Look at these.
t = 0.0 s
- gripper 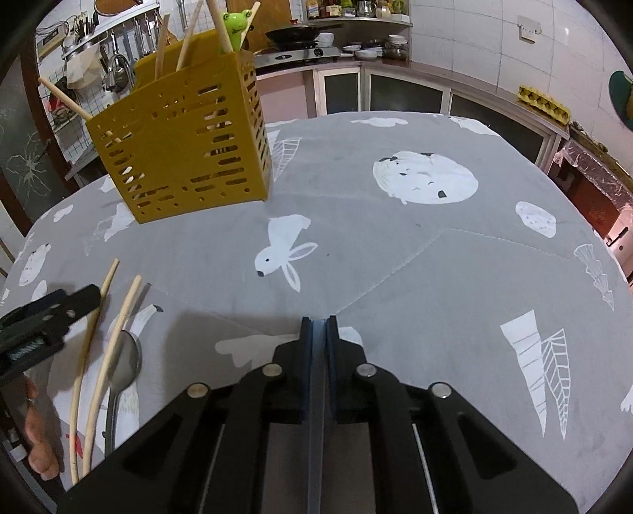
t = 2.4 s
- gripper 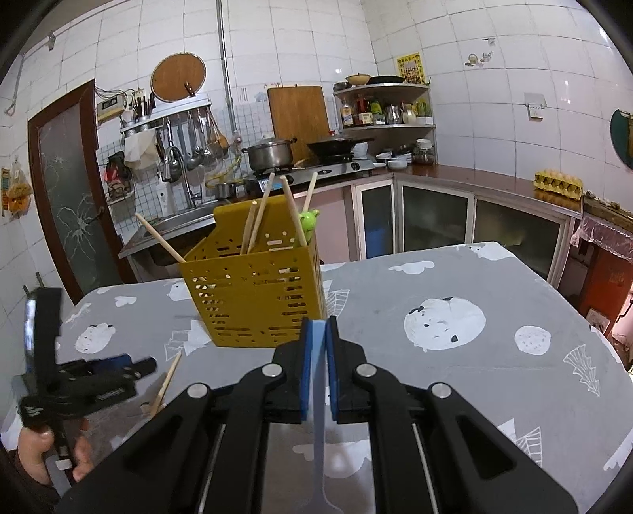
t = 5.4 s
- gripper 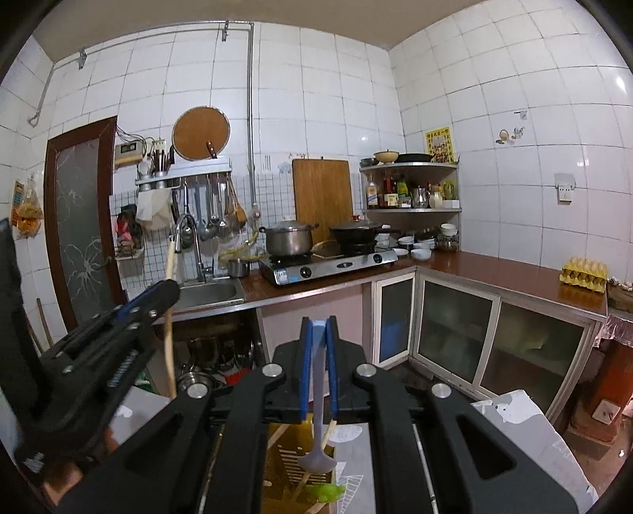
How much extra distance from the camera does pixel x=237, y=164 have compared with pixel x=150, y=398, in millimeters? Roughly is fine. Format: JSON {"value_mm": 1009}
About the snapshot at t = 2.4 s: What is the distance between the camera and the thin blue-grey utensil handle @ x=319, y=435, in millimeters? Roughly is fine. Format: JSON {"value_mm": 102}
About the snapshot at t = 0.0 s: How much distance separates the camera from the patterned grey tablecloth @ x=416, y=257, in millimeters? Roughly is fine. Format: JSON {"value_mm": 152}
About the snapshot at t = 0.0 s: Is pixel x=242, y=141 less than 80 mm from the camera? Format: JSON {"value": false}
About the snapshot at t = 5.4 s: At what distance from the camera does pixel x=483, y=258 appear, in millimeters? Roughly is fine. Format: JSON {"value_mm": 1314}
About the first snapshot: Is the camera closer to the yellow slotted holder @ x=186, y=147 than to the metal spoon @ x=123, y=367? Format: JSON {"value": false}
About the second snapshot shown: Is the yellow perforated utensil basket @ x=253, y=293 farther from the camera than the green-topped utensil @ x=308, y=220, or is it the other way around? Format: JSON {"value": "yellow perforated utensil basket"}
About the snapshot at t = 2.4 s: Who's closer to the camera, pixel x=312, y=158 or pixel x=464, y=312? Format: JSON {"value": "pixel x=464, y=312"}
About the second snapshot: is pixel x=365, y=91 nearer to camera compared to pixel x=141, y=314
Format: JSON {"value": false}
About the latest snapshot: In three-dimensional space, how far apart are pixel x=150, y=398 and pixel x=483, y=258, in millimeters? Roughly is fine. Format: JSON {"value_mm": 1747}
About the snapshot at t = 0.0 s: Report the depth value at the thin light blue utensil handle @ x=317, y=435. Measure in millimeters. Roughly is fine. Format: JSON {"value_mm": 93}
